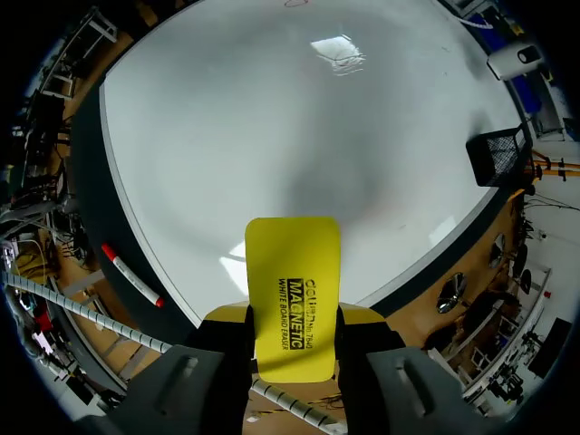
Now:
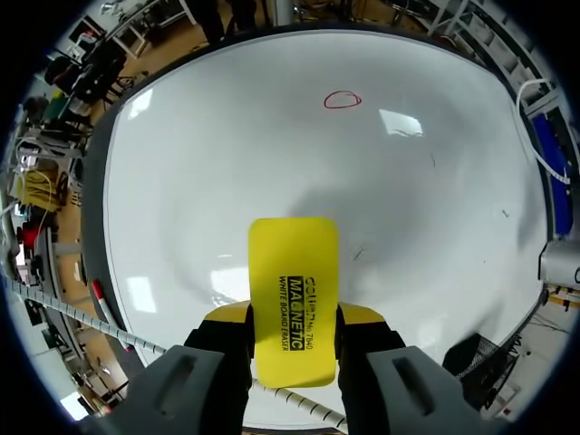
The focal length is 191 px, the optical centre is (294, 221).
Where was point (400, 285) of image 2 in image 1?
[389, 77]
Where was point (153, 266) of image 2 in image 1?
[176, 141]
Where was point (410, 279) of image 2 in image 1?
[393, 74]
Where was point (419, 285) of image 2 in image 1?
[403, 79]
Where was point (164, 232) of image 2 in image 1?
[185, 105]
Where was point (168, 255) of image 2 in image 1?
[192, 118]
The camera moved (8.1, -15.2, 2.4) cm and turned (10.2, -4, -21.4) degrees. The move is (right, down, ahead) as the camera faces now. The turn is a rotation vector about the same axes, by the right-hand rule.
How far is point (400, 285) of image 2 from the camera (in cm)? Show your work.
Same point in image 1: (389, 77)
Lens distortion: too large to triangulate
Depth ≈ 15.6 cm
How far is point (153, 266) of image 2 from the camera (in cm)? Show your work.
Same point in image 1: (176, 141)
Lens distortion: too large to triangulate
Depth ≈ 17.6 cm
